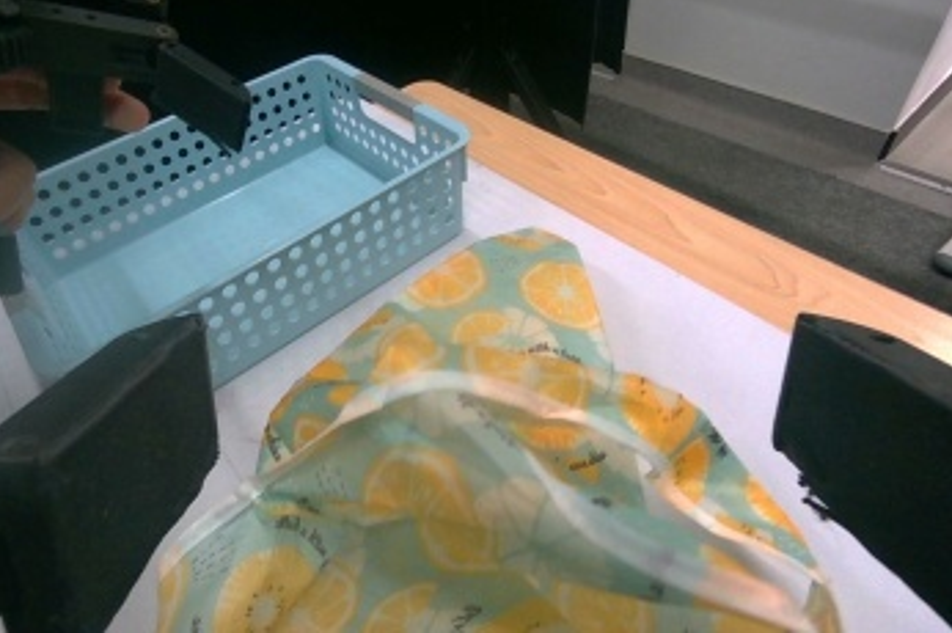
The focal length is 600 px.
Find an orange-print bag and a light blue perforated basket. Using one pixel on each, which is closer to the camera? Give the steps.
Orange-print bag: pixel (414, 452), depth ≈ 18.8 cm
Light blue perforated basket: pixel (251, 238), depth ≈ 48.5 cm
Comparison: 18.8 < 48.5
Closer to the camera: orange-print bag
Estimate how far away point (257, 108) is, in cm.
51.1
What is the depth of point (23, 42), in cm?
19.4
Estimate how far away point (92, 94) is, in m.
0.22
